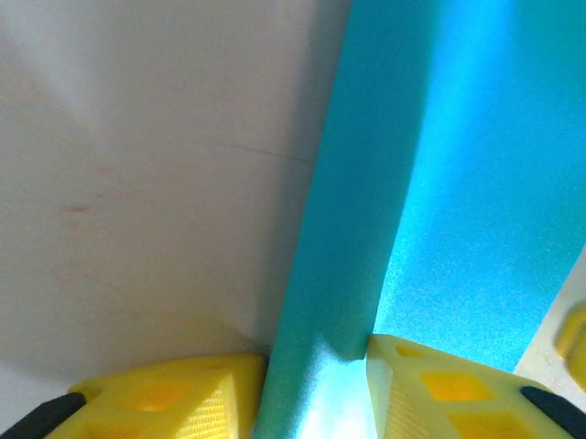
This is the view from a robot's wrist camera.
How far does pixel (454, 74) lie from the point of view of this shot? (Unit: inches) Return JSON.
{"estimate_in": 2.5}

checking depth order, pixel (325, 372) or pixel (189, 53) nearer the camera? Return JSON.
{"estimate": "pixel (189, 53)"}

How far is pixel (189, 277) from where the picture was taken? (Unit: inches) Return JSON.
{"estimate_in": 2.6}

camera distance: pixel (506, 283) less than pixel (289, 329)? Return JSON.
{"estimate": false}

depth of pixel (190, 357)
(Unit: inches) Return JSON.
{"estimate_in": 3.0}

